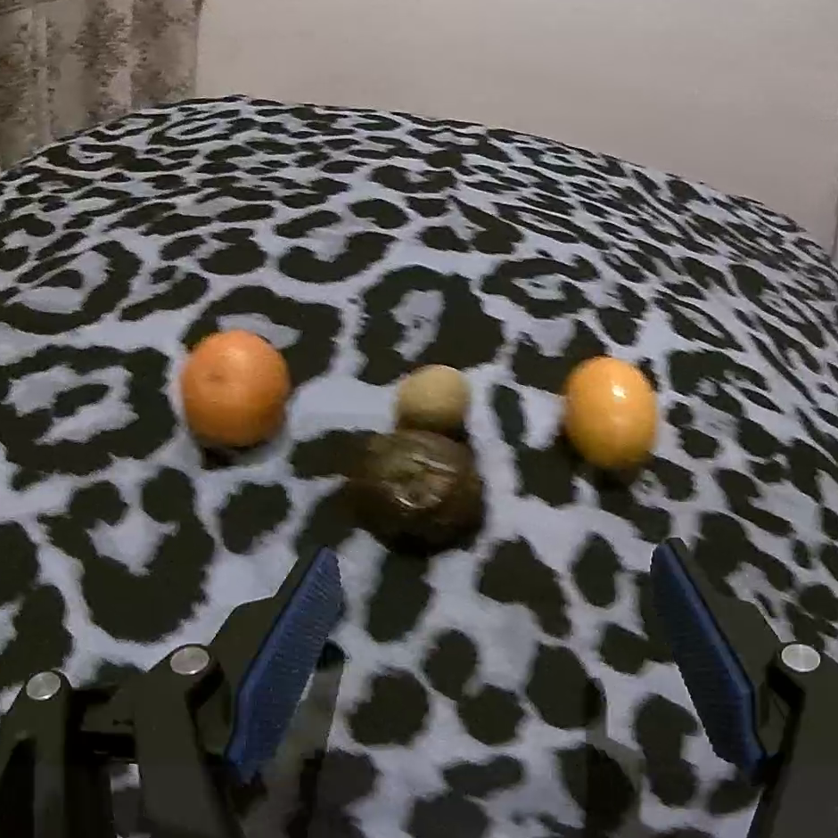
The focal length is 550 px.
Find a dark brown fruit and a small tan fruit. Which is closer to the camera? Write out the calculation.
Dark brown fruit: at (418, 491), depth ~ 16.3 cm
Small tan fruit: at (431, 396), depth ~ 19.3 cm
Depths: 16.3 < 19.3
Closer: dark brown fruit
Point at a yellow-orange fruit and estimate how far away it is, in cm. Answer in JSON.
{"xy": [610, 409], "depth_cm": 19.7}
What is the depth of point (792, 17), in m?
0.843
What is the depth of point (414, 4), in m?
0.874
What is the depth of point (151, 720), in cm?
5.7
